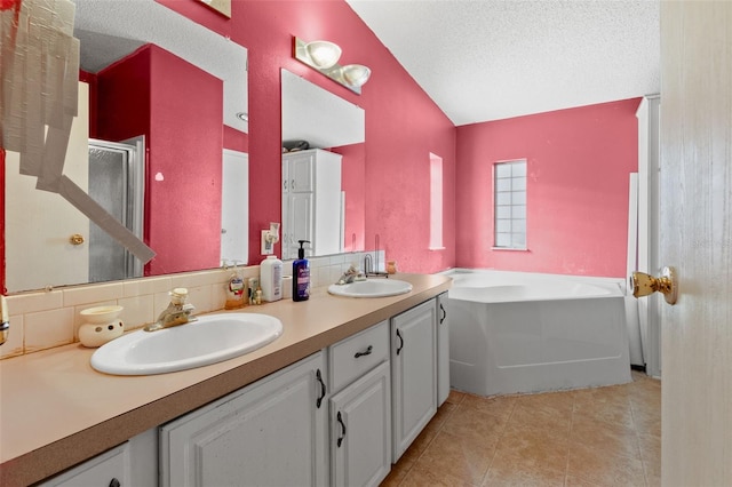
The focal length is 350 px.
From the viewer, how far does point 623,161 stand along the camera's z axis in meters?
3.34

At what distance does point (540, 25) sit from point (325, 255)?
2.07 m

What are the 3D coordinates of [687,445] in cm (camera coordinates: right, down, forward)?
(49, 31, 54)

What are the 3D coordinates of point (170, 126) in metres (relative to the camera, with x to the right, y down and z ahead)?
(-0.69, -0.42, 1.24)

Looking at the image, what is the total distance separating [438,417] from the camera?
2.17 meters

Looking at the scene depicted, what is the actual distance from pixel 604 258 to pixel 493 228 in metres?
1.10

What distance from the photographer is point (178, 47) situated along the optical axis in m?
1.29

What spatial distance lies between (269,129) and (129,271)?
35.1 inches

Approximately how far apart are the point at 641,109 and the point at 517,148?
3.58 feet

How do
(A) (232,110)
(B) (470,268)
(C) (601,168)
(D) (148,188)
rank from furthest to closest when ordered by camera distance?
(B) (470,268) → (C) (601,168) → (A) (232,110) → (D) (148,188)

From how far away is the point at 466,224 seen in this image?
4156mm

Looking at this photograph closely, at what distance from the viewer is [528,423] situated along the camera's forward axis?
6.91 feet

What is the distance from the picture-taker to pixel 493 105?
141 inches

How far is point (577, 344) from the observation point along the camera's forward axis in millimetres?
2564

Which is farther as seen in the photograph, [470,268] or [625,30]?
[470,268]

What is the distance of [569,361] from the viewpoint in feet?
8.36

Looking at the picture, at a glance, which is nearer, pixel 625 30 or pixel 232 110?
pixel 232 110

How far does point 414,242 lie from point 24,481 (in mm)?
2873

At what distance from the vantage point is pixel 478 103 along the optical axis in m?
3.54

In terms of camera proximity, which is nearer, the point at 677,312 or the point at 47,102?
the point at 47,102

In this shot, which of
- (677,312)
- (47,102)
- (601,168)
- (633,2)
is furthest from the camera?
(601,168)

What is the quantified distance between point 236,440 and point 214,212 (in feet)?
2.87

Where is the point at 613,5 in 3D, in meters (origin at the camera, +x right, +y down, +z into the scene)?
(1.48, -1.43, 2.09)
